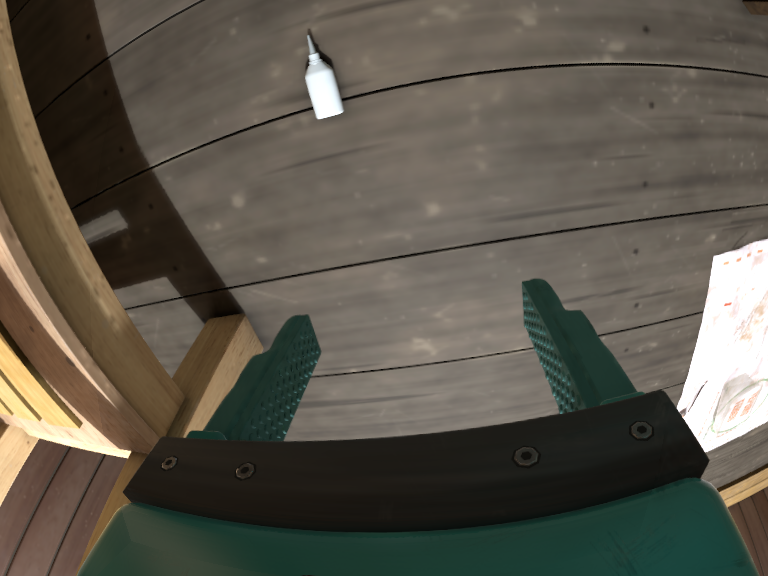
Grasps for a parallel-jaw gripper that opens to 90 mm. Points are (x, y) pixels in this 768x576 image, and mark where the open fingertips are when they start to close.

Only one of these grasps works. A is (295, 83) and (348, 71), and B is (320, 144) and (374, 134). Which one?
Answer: A

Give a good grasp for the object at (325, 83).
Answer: [[297, 83], [345, 68]]

